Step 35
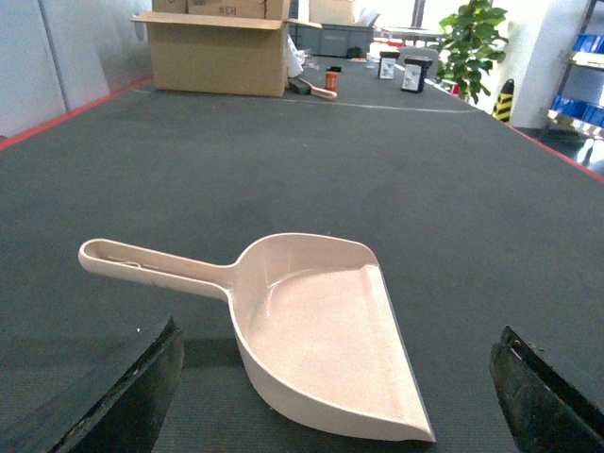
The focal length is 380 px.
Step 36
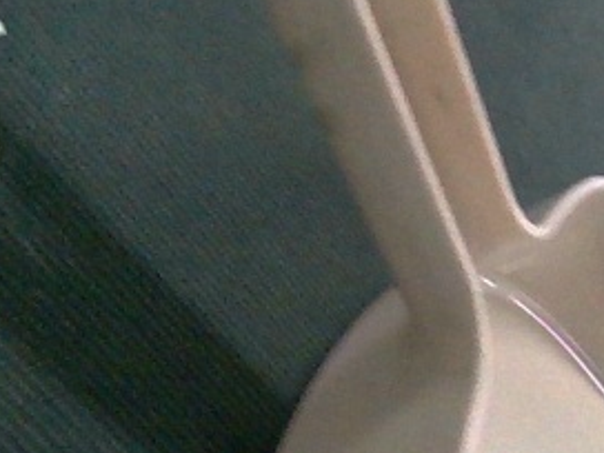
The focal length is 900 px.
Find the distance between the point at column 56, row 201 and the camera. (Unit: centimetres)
18.4
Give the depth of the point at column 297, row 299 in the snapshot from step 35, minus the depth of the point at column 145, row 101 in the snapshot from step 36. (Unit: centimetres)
19.8
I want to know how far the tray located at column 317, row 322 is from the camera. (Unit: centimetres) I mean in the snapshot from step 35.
38.0
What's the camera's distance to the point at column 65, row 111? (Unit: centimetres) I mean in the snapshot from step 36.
19.2
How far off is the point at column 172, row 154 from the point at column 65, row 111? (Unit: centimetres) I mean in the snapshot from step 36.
2.5
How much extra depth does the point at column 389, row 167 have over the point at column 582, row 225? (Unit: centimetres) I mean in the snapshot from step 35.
22.2
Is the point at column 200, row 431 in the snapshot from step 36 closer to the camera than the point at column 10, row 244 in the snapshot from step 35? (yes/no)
yes
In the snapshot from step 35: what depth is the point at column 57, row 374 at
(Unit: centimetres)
31.0
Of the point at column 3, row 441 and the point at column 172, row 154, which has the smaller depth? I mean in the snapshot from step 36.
point at column 3, row 441
